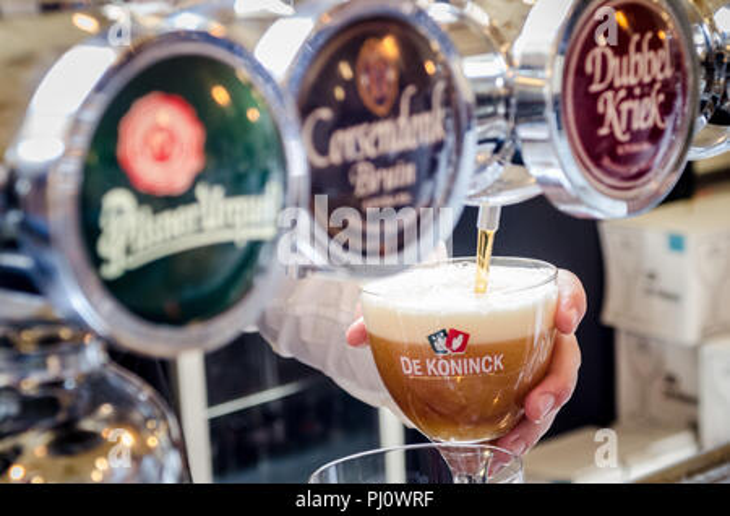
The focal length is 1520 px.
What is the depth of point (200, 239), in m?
0.511
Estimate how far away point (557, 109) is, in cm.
61.9
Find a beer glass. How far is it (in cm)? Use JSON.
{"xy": [463, 343], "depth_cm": 69.9}
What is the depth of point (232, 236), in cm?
51.8
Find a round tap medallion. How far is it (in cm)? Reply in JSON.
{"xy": [184, 190], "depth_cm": 50.3}
